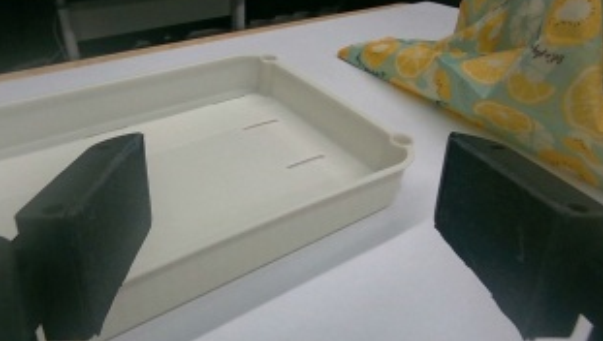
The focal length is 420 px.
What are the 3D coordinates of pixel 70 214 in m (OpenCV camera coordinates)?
(-0.038, 0.007, 0.067)

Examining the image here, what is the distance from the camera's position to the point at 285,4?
269.8 cm

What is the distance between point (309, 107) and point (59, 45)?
1.751 metres

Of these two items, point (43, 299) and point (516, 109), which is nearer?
point (43, 299)

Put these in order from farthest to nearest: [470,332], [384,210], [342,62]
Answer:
[342,62] > [384,210] > [470,332]

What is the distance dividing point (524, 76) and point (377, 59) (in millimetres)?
161

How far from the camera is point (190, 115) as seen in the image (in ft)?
1.214

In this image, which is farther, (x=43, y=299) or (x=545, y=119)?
(x=545, y=119)

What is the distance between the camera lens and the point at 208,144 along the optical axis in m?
0.336

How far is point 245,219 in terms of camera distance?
0.271m

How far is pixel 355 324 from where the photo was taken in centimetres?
21.8

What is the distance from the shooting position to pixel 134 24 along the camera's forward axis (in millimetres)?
1754

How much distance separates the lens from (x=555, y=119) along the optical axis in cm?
32.0

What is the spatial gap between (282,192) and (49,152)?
18.3cm

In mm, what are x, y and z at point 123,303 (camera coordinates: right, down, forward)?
(-82, 61, 187)

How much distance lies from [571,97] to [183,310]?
11.74 inches

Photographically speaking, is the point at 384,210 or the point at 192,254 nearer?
the point at 192,254

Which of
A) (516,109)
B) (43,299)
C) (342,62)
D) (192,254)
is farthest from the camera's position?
(342,62)

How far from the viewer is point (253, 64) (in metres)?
0.397

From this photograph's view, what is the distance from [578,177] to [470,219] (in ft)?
0.982

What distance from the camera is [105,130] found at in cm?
33.6

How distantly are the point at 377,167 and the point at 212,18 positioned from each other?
6.252 feet

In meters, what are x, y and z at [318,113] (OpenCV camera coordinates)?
(0.014, -0.048, 0.355)
